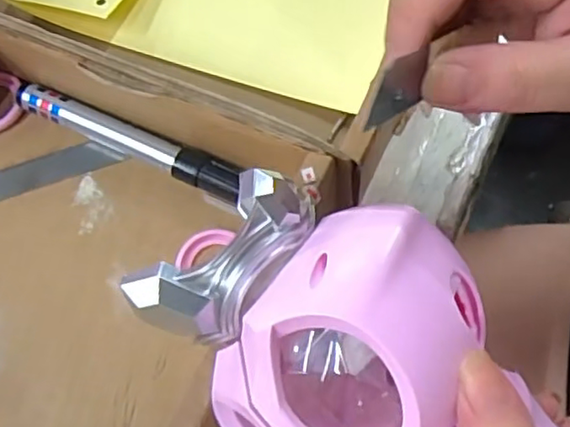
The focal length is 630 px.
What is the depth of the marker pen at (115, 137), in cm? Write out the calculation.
Edges: (18, 89), (239, 188)
Actual size across the line of sight ≈ 12.5 cm
Size in the image = √((239 − 18)² + (188 − 89)²) = 242 px
Depth = focal length × actual size ÷ size in the image = 630 × 12.5 ÷ 242 = 32.5 cm
